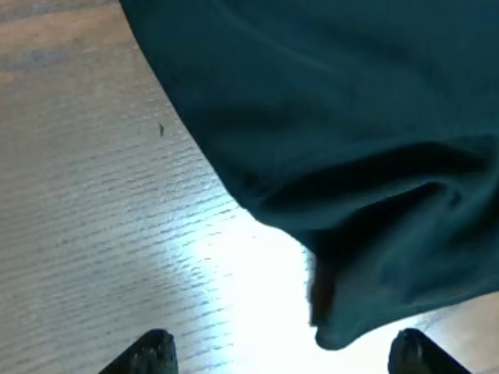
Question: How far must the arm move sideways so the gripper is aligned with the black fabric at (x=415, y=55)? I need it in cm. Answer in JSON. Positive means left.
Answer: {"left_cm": -6.2}

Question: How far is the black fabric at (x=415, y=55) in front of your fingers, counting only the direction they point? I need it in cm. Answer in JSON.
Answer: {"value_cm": 16.9}

